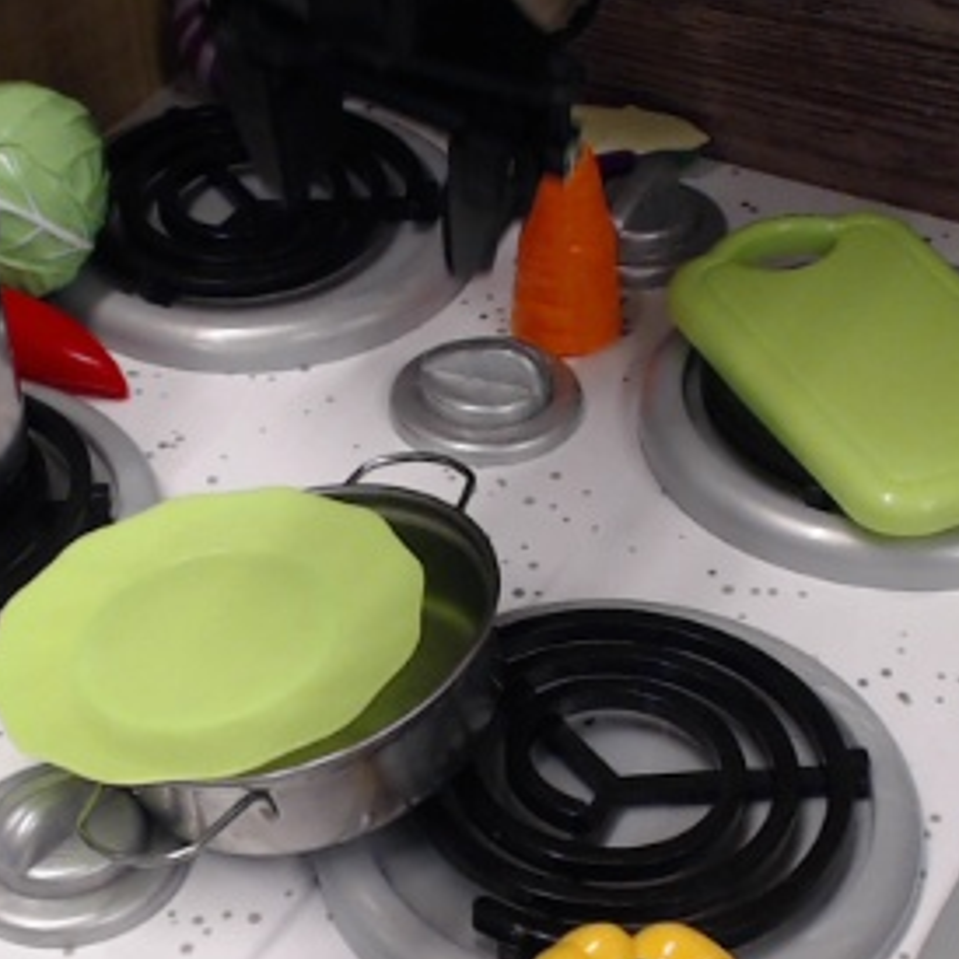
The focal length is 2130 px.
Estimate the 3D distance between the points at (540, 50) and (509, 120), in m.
0.02
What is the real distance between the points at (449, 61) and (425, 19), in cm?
1.1
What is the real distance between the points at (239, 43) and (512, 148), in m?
0.07
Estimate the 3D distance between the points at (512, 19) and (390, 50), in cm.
3.0
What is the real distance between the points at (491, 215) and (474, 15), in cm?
4.5
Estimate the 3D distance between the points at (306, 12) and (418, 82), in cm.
3.1
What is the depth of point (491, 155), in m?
0.49
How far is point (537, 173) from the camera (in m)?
0.50
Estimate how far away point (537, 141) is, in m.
0.49
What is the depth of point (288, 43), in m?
0.51
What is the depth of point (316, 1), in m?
0.48
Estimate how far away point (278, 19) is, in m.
0.51
